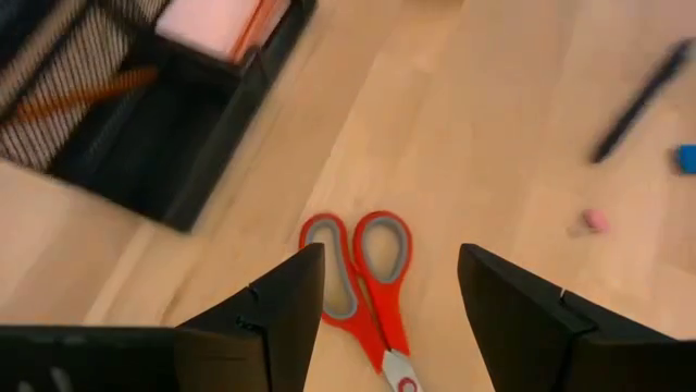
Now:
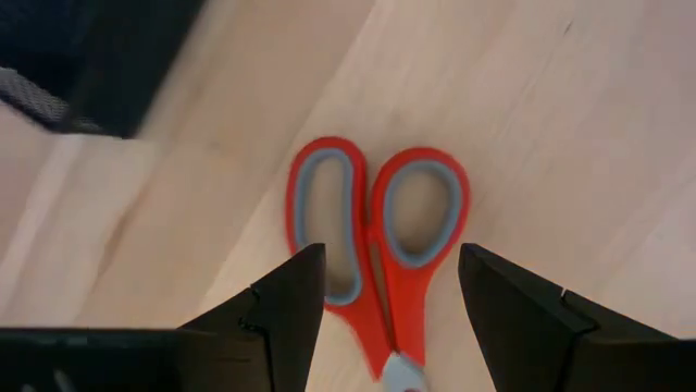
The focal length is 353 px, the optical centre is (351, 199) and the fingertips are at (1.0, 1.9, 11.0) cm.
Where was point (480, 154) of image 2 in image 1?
[412, 212]
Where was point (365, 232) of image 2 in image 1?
[353, 267]
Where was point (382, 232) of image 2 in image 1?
[363, 264]
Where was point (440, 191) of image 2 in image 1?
[393, 238]
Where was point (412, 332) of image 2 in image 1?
[396, 330]
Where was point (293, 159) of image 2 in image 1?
[300, 229]
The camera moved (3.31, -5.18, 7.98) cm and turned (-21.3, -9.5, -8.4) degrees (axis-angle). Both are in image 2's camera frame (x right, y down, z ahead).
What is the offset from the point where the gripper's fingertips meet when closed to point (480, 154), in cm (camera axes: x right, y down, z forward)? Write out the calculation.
In image 1: (412, 212)
Lens distortion: small
Corrected for the turn = (412, 212) rotated by (21.3, 9.5, 8.4) degrees = (488, 88)
Parallax in y = 88 - 154 = -66 px
Pixels from centre = 88 - 199 = -111 px
Depth = (focal length · move down - pixels from centre · move ahead) / parallax = (353 · (-5.18) - (-111) · 7.98) / (-66) = (-1828.54 - (-885.78)) / (-66) = -942.76 / (-66) = 14.3 cm
Right of the camera = (x - centre x) · depth / focal length = (480 - 351) · 14.3 / 353 = 5.2 cm
Down from the camera = (y - centre y) · depth / focal length = (154 - 199) · 14.3 / 353 = -1.8 cm
Offset = (right, down, depth) - fingertips = (5.2, -1.8, 14.3) - (1.0, 1.9, 11.0) = (4.2, -3.7, 3.3) cm
Would the fingertips close on that exact spot? no
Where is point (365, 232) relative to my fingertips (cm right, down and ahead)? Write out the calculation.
In image 1: (353, 267)
Lens distortion: small
Corrected for the turn = (353, 267) rotated by (21.3, 9.5, 8.4) degrees = (412, 138)
Parallax in y = 138 - 232 = -94 px
Pixels from centre = 138 - 199 = -61 px
Depth = (focal length · move down - pixels from centre · move ahead) / parallax = (353 · (-5.18) - (-61) · 7.98) / (-94) = (-1828.54 - (-486.78)) / (-94) = -1341.76 / (-94) = 14.3 cm
Right of the camera = (x - centre x) · depth / focal length = (365 - 351) · 14.3 / 353 = 0.6 cm
Down from the camera = (y - centre y) · depth / focal length = (232 - 199) · 14.3 / 353 = 1.3 cm
Offset = (right, down, depth) - fingertips = (0.6, 1.3, 14.3) - (1.0, 1.9, 11.0) = (-0.4, -0.6, 3.3) cm
Would the fingertips close on that exact spot? no
